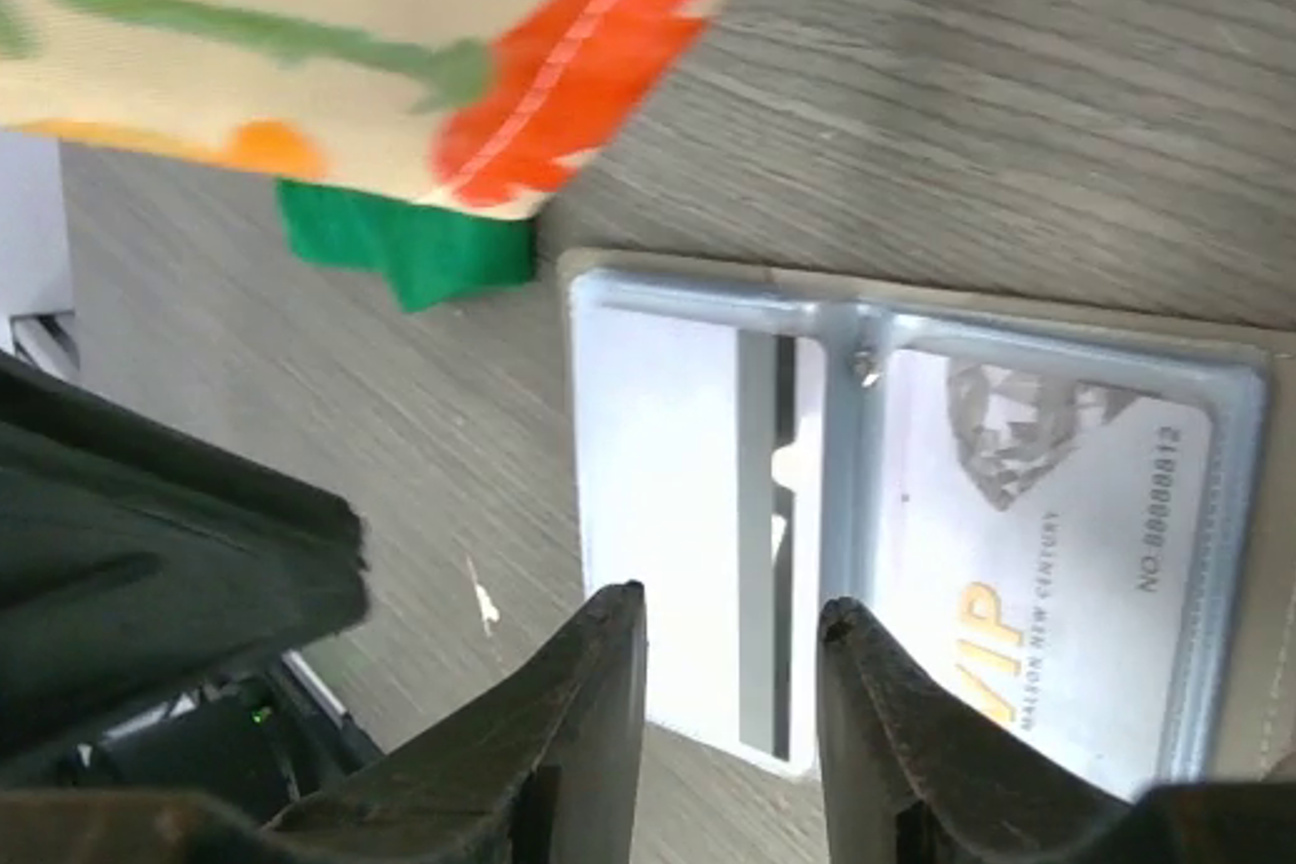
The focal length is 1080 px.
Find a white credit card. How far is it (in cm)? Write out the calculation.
Position in the image: (1045, 470)
Opposite edges: (874, 547), (1189, 604)
Apparent span = √((1189 - 874)² + (604 - 547)²) = 320 px
Physical span ≈ 5.3 cm
Distance = focal length × physical span / apparent span = 1080 × 5.3 / 320 = 17.9 cm
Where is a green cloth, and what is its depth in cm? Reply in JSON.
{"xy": [448, 253], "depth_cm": 24.6}
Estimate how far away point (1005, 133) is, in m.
0.164
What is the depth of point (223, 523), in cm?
18.1
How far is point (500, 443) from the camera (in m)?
0.280
